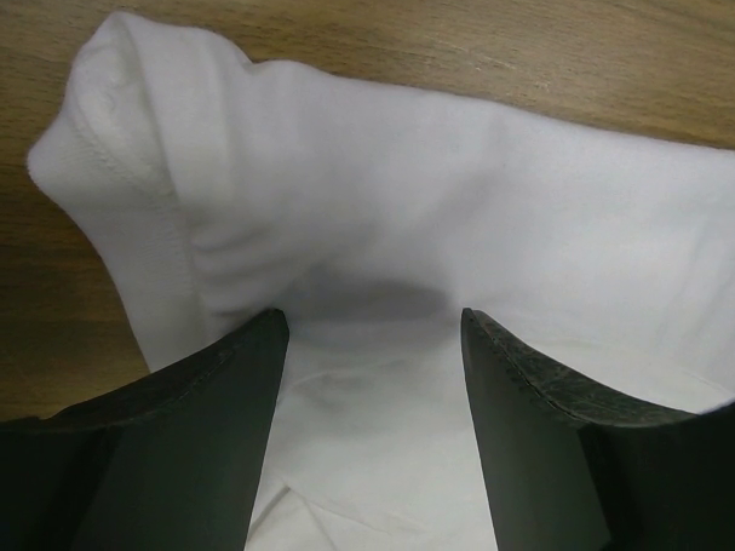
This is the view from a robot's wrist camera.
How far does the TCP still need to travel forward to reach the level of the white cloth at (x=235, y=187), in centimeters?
1.7 cm
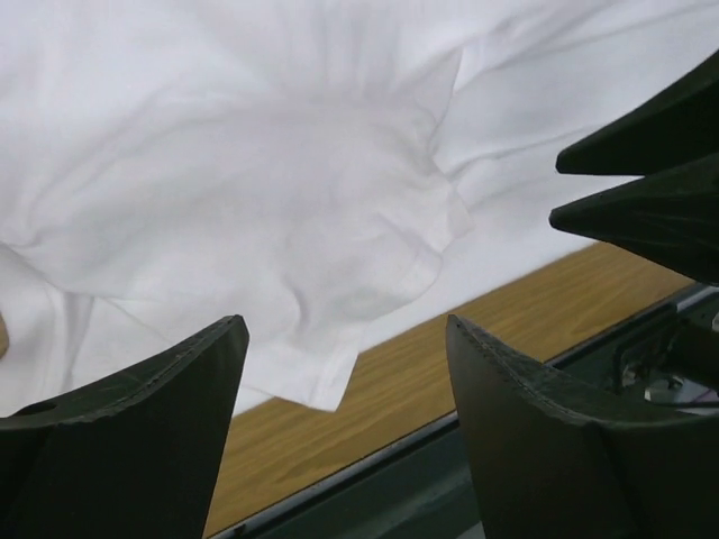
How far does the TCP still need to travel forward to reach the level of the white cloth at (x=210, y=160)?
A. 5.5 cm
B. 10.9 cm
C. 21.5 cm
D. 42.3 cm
B
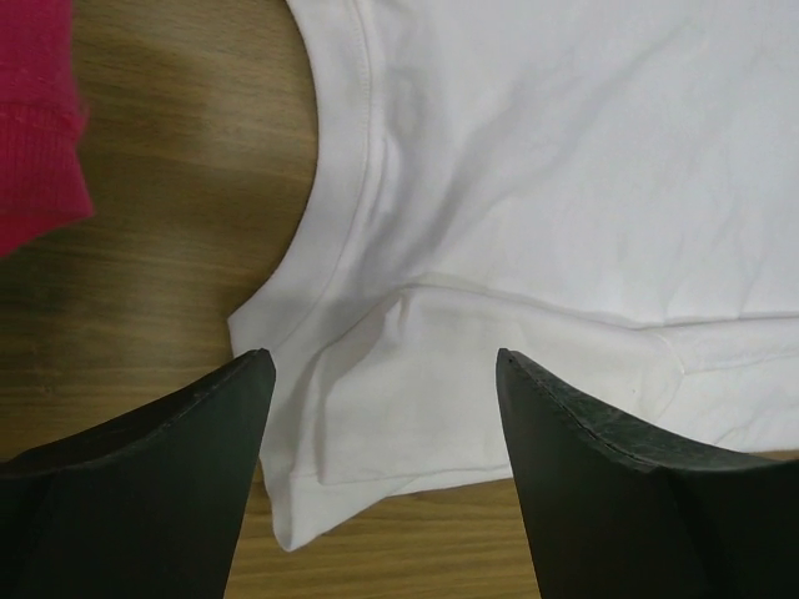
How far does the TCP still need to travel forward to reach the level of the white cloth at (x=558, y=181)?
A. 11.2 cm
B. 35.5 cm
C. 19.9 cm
A
